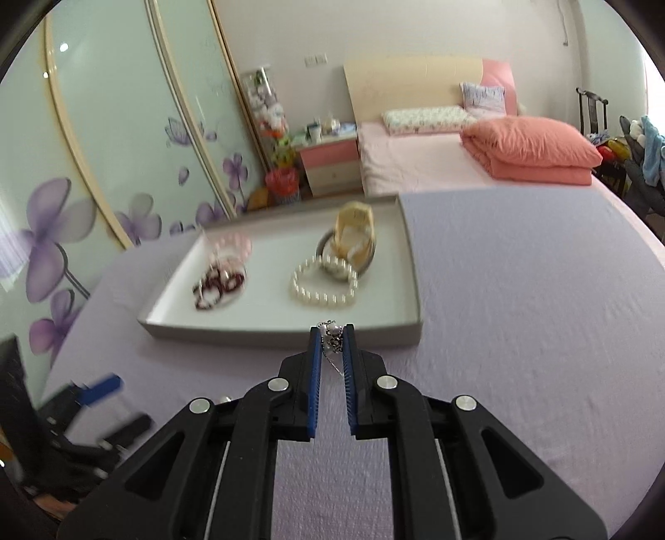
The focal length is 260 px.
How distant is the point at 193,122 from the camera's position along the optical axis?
1.156 meters

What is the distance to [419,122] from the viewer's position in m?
1.444

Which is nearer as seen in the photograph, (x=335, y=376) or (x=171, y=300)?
(x=335, y=376)

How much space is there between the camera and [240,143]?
1.752 metres

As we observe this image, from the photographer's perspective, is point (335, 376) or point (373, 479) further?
point (335, 376)

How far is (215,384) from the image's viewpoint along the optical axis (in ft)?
0.696

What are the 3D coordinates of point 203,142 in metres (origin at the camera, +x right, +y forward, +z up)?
(-0.776, 1.272, 0.772)

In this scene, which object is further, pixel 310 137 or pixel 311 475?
pixel 310 137

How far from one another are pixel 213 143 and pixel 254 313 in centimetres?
159.6

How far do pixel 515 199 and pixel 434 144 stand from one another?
4.020ft

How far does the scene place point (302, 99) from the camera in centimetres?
179.2

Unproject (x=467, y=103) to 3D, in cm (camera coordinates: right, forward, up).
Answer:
(108.4, 150.9, 132.9)

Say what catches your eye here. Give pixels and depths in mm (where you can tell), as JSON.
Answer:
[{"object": "pearl bracelet", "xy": [324, 291]}, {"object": "flowered wardrobe", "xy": [104, 166]}, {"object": "grey tray", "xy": [283, 335], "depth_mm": 205}, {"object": "pink bed", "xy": [437, 166], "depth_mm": 1098}, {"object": "nightstand", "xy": [328, 166], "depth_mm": 1871}, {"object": "thin chain", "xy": [331, 337]}]

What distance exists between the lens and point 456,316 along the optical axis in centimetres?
21.2

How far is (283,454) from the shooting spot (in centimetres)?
15.7

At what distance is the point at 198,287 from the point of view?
0.323 m

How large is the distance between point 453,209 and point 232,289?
31.7 cm

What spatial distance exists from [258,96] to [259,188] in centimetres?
79.1
